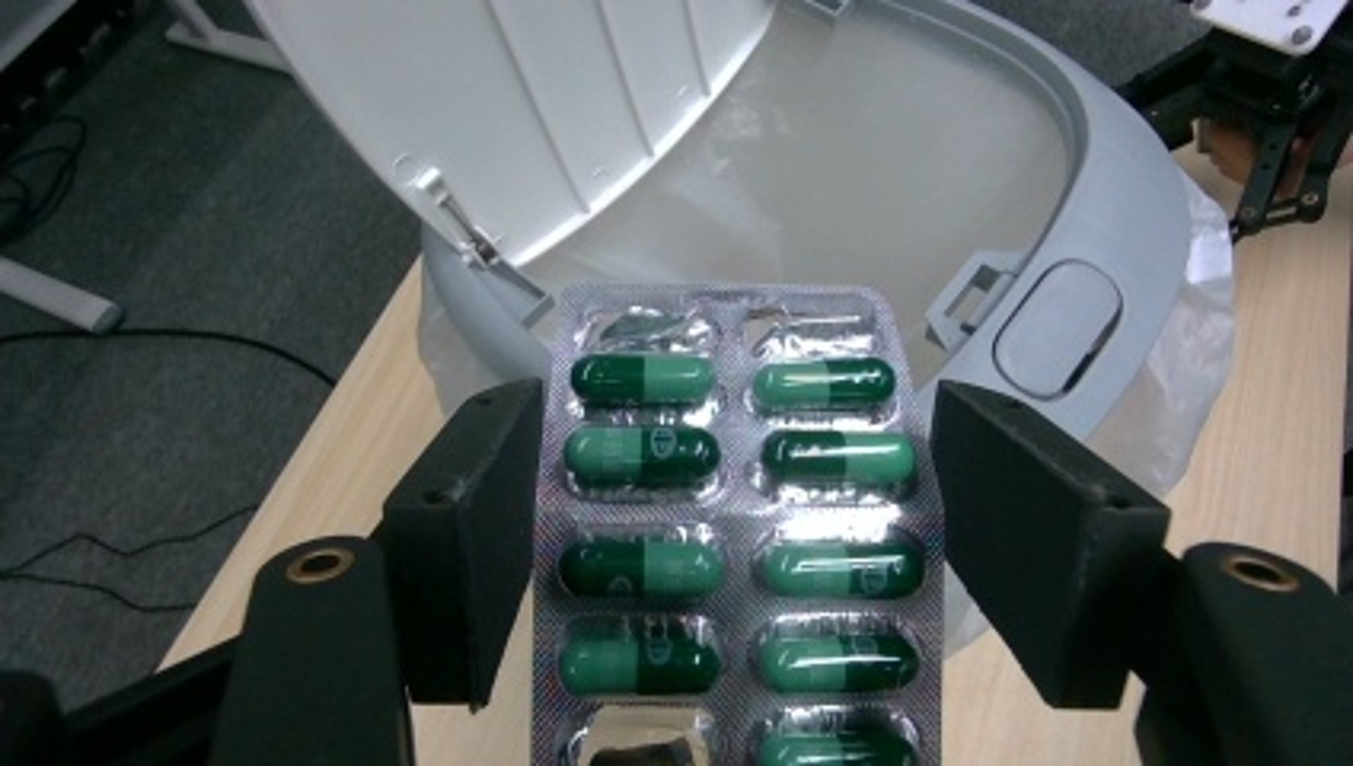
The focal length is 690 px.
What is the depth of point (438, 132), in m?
0.18
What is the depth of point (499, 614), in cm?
7.5
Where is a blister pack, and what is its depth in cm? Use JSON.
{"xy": [738, 518], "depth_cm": 8.1}
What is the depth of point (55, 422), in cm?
136.7
